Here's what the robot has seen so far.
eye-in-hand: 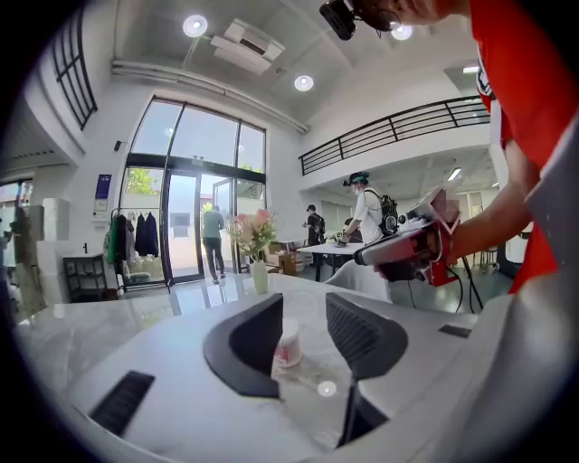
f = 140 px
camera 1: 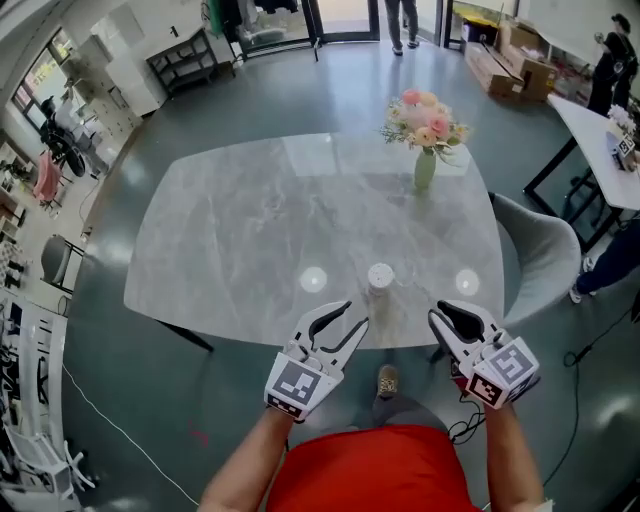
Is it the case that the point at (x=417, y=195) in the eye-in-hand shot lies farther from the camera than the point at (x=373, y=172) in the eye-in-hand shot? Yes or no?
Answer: yes
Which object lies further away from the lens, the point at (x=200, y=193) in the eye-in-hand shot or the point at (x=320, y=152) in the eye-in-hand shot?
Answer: the point at (x=320, y=152) in the eye-in-hand shot
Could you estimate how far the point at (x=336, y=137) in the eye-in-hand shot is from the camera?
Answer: 320 cm
